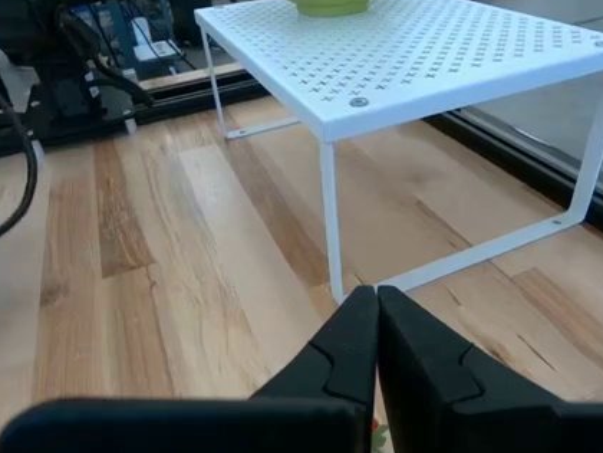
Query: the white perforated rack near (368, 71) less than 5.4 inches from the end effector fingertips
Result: no
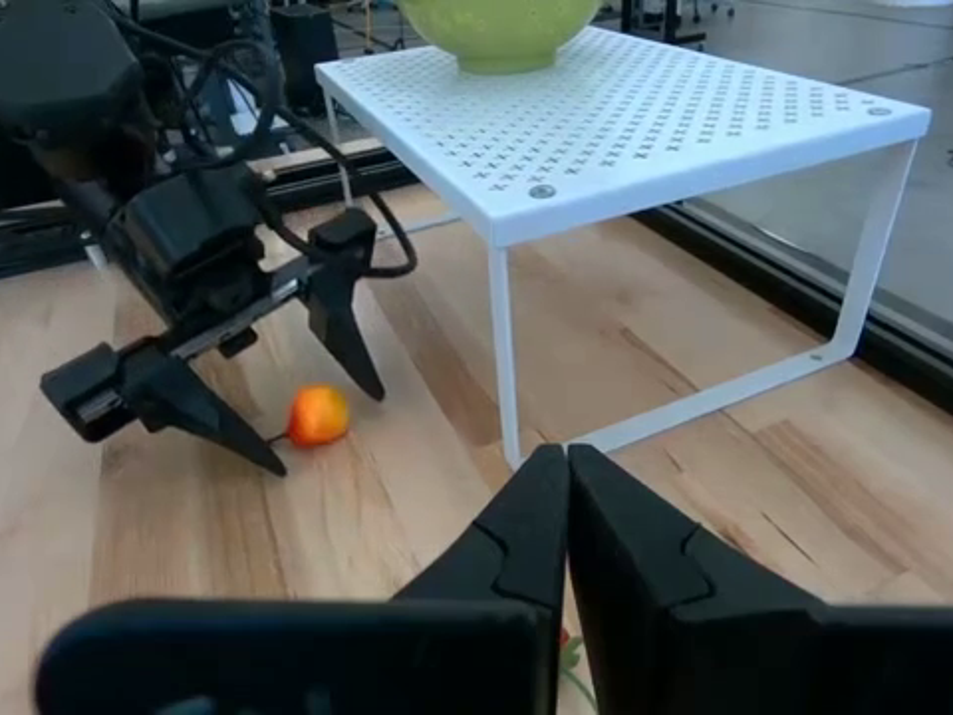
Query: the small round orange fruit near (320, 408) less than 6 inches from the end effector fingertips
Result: no
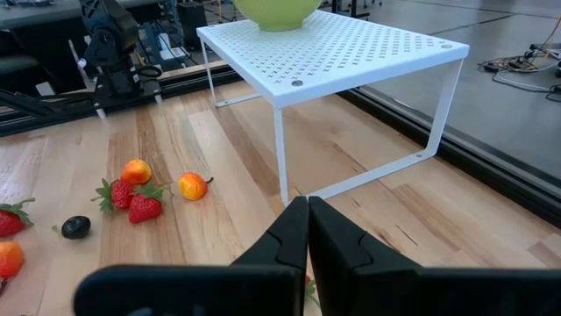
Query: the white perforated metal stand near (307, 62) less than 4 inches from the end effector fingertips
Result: no
